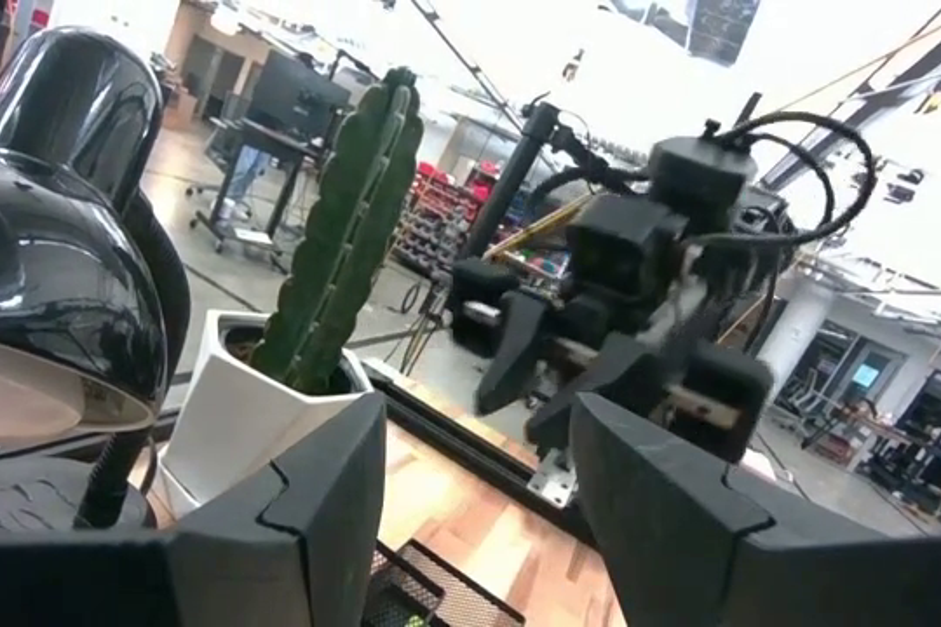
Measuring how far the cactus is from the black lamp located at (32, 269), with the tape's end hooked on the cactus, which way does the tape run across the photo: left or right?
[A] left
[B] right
A

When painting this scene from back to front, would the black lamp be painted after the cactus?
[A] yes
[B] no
A

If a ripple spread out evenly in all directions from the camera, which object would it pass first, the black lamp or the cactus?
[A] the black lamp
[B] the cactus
A

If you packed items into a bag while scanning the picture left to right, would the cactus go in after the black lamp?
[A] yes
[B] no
A

